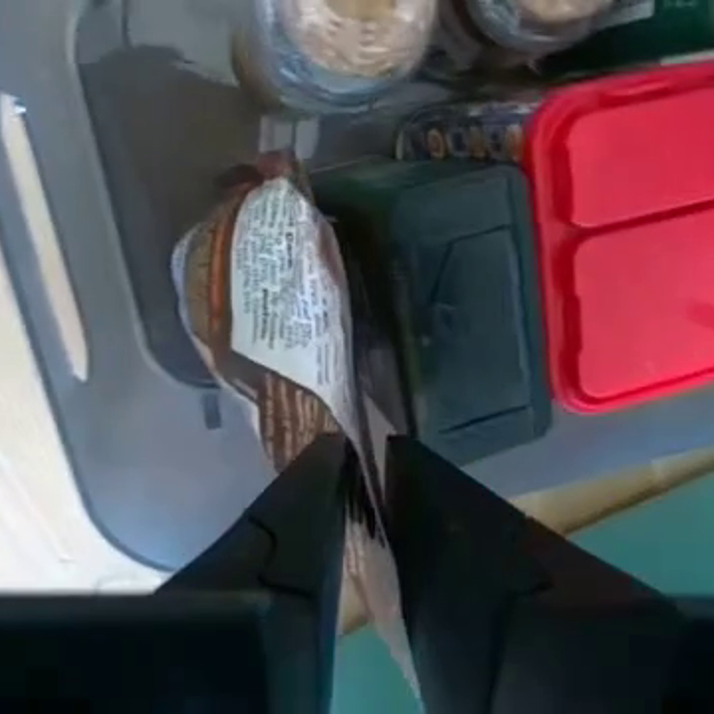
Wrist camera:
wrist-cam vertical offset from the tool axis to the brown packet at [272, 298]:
0.024 m up
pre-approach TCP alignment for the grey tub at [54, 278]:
0.085 m to the left, 0.010 m up
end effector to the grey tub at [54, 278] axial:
0.088 m
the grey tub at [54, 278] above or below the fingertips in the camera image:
Above
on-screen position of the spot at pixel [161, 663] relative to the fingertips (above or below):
Below
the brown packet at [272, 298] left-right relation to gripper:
Left
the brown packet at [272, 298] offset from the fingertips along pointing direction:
0.016 m
